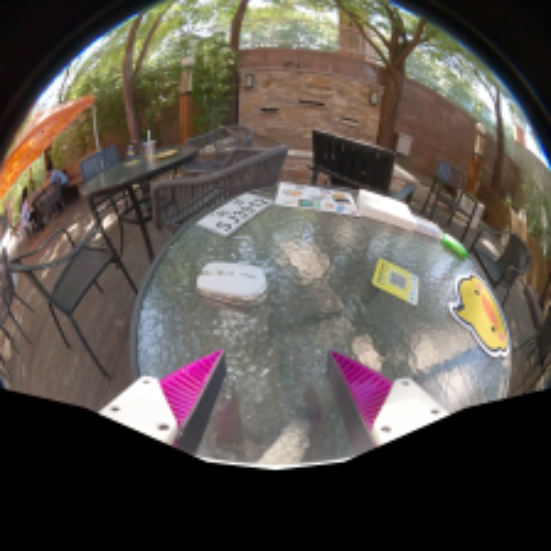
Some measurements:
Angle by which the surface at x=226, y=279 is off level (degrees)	8
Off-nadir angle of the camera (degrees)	46
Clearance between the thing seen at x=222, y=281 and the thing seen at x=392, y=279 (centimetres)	17.4
